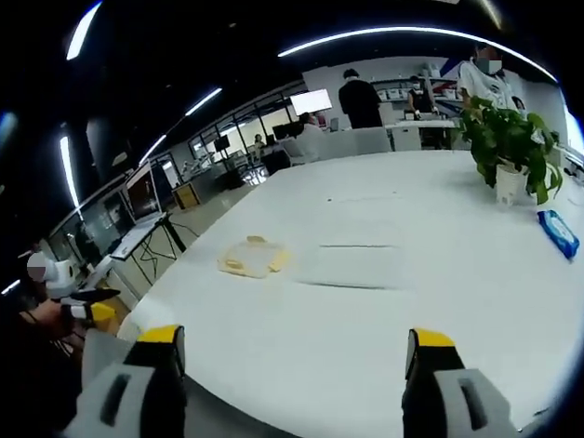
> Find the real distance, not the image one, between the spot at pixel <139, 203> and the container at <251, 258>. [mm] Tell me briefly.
Approximately 691 mm.
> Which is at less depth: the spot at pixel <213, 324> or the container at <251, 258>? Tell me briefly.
Looks like the spot at pixel <213, 324>.
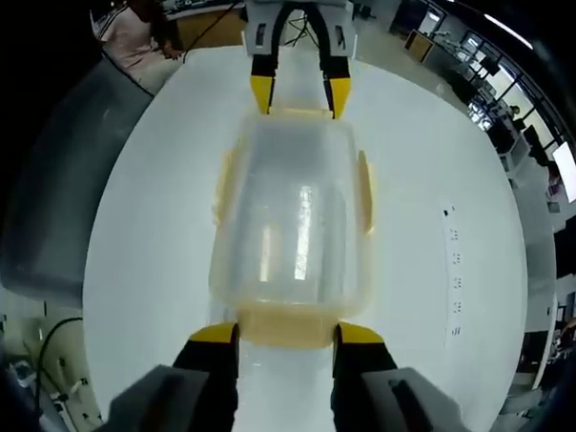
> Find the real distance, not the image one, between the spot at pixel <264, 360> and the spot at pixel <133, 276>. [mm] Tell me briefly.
Approximately 191 mm.
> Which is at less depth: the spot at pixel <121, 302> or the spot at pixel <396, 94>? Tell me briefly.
Looks like the spot at pixel <121, 302>.
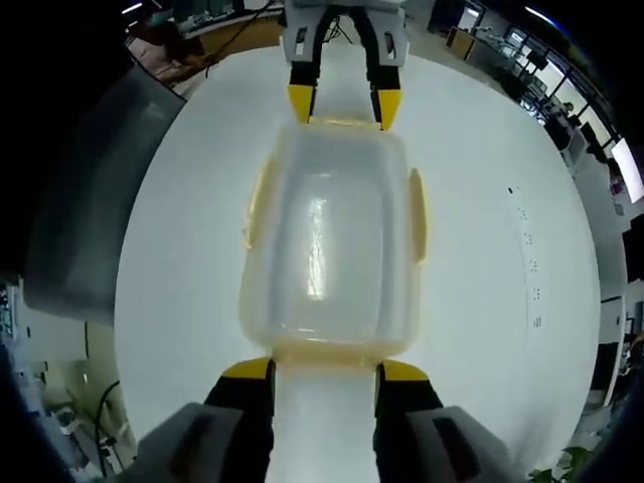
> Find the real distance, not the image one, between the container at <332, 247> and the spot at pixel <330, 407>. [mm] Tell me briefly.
Approximately 148 mm.
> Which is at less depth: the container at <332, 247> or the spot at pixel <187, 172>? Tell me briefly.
Looks like the container at <332, 247>.
